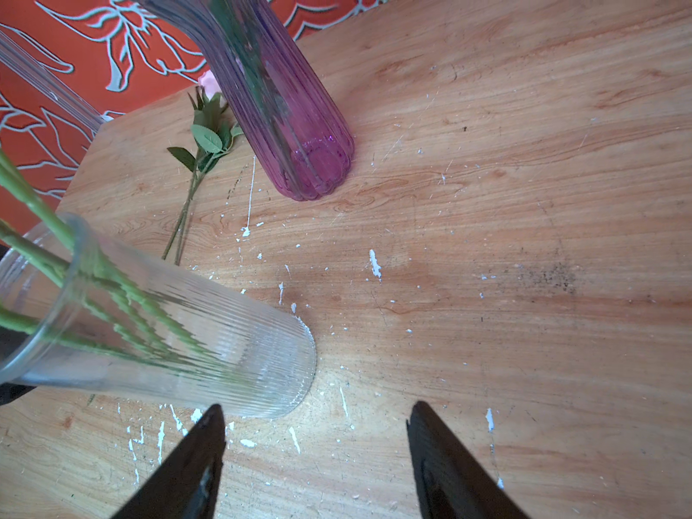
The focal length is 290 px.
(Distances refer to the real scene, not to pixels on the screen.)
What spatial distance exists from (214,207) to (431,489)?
39.9 centimetres

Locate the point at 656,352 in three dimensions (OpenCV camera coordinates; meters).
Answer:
(0.187, 0.053, 0.198)

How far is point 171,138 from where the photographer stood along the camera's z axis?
0.522m

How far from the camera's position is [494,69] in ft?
1.063

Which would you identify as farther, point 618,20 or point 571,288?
point 618,20

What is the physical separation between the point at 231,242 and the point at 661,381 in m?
0.381

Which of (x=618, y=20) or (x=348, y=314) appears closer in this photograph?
(x=348, y=314)

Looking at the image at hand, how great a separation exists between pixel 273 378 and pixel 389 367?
0.306ft

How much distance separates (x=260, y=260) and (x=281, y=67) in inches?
7.32

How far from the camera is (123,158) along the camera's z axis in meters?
0.565

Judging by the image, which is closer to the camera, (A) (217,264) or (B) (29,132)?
(A) (217,264)

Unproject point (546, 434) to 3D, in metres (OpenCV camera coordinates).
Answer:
(0.123, 0.102, 0.198)

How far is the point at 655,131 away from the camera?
0.248 metres

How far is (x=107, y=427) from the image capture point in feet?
1.021

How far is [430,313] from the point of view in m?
0.248

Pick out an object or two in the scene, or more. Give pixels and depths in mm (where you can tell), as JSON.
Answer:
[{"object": "table", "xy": [543, 225], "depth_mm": 247}, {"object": "purple vase", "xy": [295, 148], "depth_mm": 276}, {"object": "clear vase", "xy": [183, 342]}]

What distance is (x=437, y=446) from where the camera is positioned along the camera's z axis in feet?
0.255

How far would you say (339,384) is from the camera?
249 millimetres
